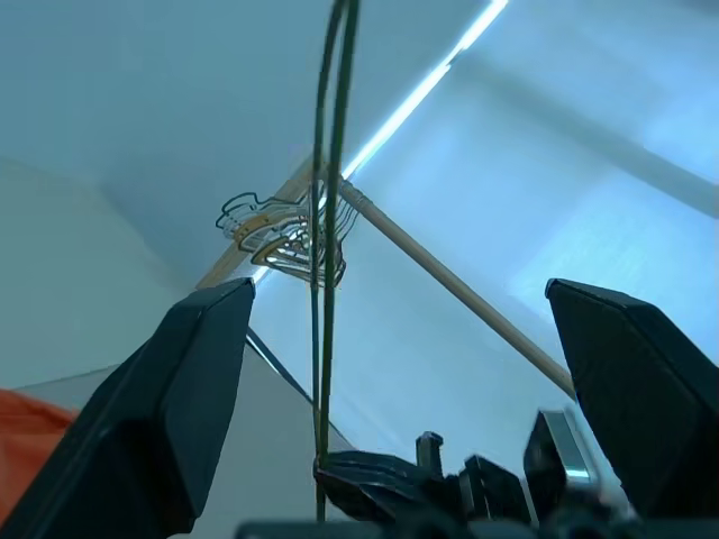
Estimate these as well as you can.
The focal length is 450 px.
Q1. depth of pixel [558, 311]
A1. 0.103 m.

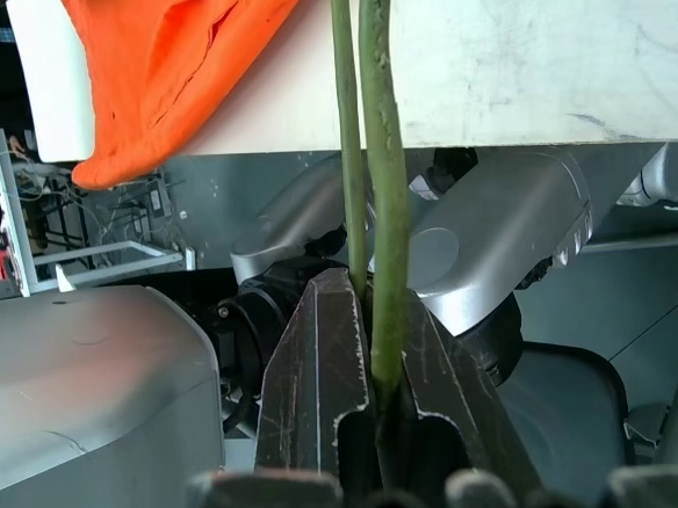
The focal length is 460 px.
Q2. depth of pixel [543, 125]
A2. 0.158 m.

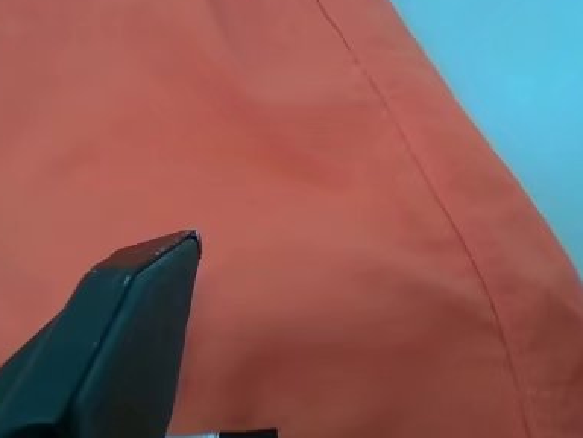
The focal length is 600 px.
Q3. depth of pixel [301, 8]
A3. 0.176 m.

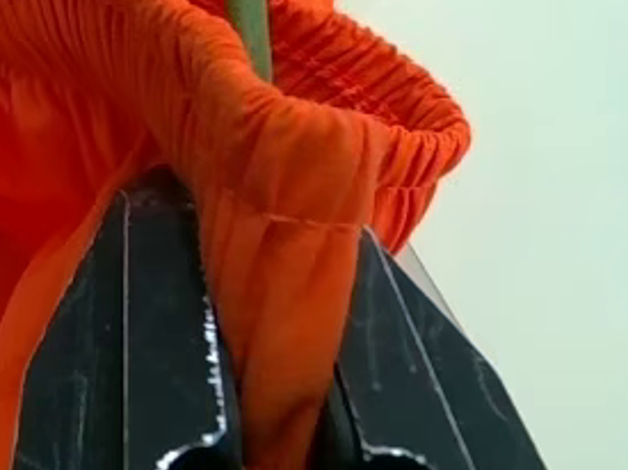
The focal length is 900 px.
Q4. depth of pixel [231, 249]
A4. 0.067 m.

